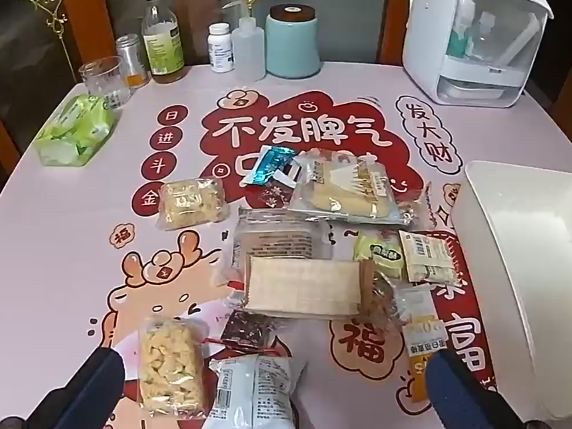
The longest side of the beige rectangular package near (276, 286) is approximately 123 millimetres.
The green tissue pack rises 61 millimetres from the table.
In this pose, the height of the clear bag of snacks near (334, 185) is 53 millimetres.
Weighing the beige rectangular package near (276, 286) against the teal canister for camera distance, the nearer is the beige rectangular package.
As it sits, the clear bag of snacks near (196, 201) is 31 millimetres tall.
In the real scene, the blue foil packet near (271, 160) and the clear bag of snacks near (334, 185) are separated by 113 millimetres, point to point.
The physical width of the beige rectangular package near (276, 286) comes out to 56 millimetres.
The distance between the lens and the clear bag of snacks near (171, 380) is 308 millimetres.
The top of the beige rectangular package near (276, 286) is 47 millimetres above the table.
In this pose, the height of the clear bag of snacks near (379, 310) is 33 millimetres.
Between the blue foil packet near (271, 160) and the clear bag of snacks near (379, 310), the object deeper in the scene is the blue foil packet.
